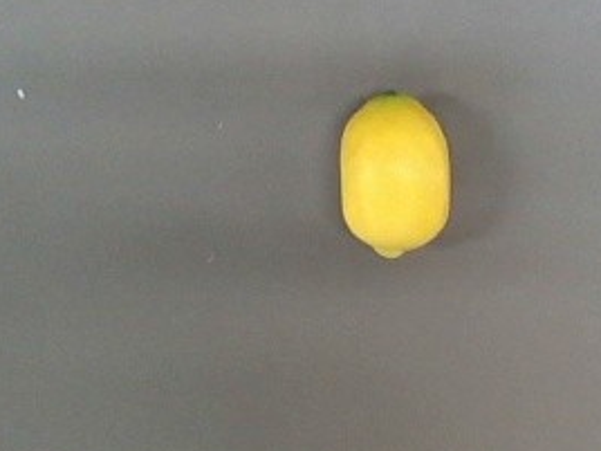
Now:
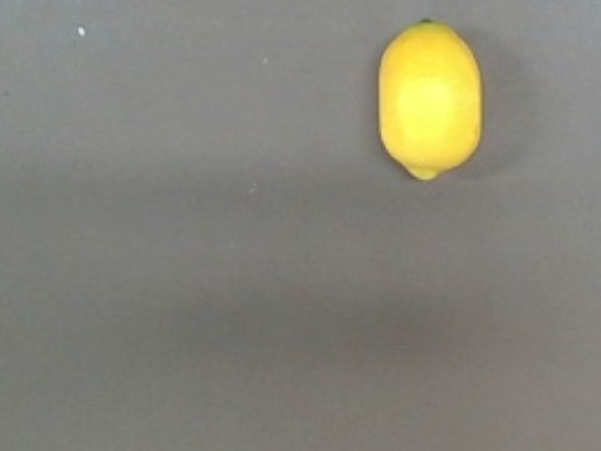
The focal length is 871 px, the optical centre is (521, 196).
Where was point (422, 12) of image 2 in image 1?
[387, 75]
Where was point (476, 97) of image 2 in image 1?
[444, 175]
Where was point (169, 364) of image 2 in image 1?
[129, 432]
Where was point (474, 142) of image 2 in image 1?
[442, 219]
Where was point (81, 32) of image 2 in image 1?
[21, 95]
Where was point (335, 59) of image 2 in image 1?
[294, 124]
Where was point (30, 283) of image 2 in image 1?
out of view
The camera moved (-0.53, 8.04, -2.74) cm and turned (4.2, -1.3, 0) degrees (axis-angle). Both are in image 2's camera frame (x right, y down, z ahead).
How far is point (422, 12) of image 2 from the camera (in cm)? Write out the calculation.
In image 1: (387, 75)
Lens distortion: small
Corrected for the turn = (387, 75) rotated by (-4.2, 1.3, 0) degrees = (408, 140)
Shift in y = 140 - 12 = 128 px
Pixels from centre = 140 - 196 = -56 px
Depth = (focal length * move down - pixels from centre * move ahead) / shift = (871 * 8.04 - (-56) * (-2.74)) / 128 = (7002.84 - 153.44) / 128 = 6849.4 / 128 = 53.5 cm
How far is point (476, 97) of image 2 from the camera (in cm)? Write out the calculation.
In image 1: (444, 175)
Lens distortion: small
Corrected for the turn = (444, 175) rotated by (-4.2, 1.3, 0) degrees = (464, 239)
Shift in y = 239 - 97 = 142 px
Pixels from centre = 239 - 196 = 43 px
Depth = (focal length * move down - pixels from centre * move ahead) / shift = (871 * 8.04 - 43 * (-2.74)) / 142 = (7002.84 - (-117.82)) / 142 = 7120.66 / 142 = 50.1 cm
